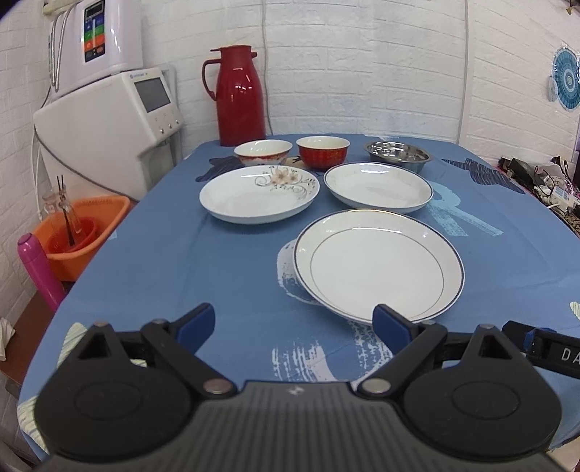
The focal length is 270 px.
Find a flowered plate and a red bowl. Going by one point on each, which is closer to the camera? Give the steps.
Flowered plate: pixel (259, 194), depth ≈ 43.0 cm
Red bowl: pixel (323, 151), depth ≈ 47.4 cm
Comparison: 43.0 < 47.4
Answer: flowered plate
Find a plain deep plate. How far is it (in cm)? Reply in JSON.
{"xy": [379, 187], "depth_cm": 44.4}
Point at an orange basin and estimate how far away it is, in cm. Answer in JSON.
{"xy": [110, 214], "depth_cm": 63.9}
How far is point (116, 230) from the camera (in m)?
0.365
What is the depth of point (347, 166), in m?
0.464
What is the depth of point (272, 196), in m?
0.425
